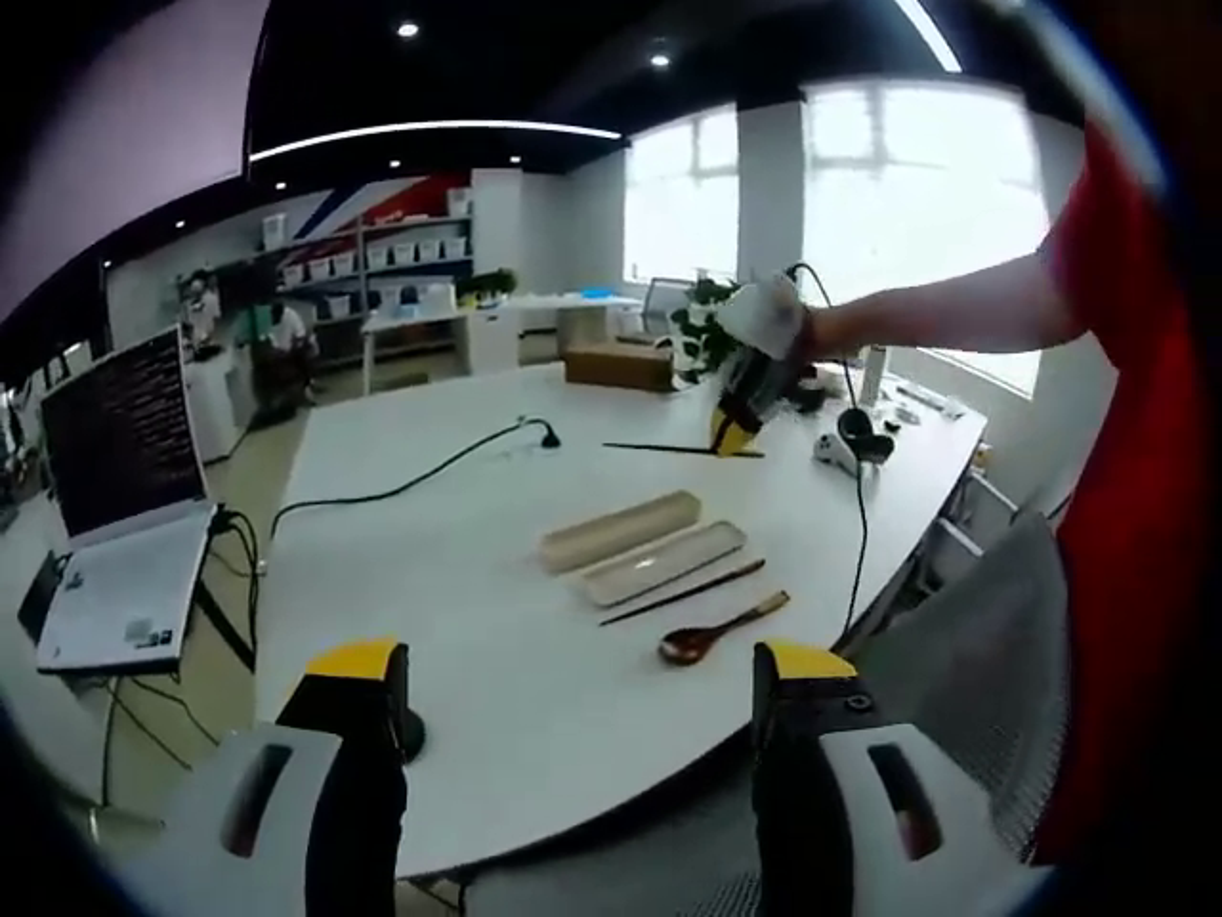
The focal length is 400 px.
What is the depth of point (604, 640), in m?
0.386
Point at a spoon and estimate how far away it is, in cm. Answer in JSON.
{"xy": [684, 644], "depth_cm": 36.8}
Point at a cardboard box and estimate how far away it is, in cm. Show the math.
Location: (613, 363)
Edge pixels: (563, 359), (671, 371)
Apparent size = √((671 - 563)² + (371 - 359)²) = 109 px
True size ≈ 32.2 cm
Depth = focal length · true size / apparent size = 400 · 32.2 / 109 = 118.2 cm
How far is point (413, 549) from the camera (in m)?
0.502
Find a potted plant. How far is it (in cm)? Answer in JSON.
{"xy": [701, 344], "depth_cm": 112.7}
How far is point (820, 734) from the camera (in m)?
0.060
